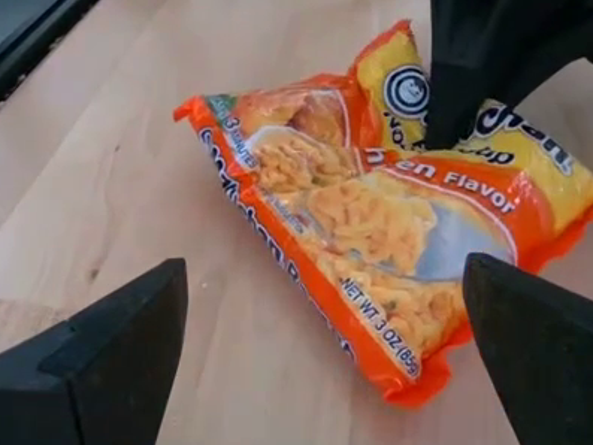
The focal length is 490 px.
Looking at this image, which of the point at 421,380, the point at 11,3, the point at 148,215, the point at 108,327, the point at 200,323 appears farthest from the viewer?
the point at 11,3

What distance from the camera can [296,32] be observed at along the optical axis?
0.290 metres

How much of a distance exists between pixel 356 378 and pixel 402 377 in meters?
0.021

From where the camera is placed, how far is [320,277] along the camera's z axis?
5.74 inches

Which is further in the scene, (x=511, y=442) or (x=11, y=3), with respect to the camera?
(x=11, y=3)

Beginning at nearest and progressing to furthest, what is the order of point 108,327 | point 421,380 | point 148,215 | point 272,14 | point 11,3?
point 108,327 < point 421,380 < point 148,215 < point 272,14 < point 11,3

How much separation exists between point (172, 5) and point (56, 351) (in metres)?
0.296

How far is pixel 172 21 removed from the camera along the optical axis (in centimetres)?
29.6

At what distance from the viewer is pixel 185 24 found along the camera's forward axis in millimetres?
294

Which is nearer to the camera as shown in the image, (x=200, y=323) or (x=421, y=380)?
(x=421, y=380)

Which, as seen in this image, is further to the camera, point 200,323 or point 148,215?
point 148,215

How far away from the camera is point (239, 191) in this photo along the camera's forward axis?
0.166 metres

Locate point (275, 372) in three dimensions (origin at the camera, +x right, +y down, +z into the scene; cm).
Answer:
(-0.7, 4.6, 15.2)

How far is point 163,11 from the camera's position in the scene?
30.5 centimetres

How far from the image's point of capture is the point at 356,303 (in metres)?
0.141

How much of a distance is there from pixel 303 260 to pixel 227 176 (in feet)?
0.139

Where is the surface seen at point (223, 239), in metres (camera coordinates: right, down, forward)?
(-0.028, 0.006, 0.185)

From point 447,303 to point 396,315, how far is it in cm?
1.5

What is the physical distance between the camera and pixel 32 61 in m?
0.270

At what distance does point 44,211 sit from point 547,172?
188mm

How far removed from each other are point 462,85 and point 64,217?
0.534 ft

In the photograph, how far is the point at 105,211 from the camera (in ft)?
0.631

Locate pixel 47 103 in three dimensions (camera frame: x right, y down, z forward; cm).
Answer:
(-12.6, -6.0, 23.8)
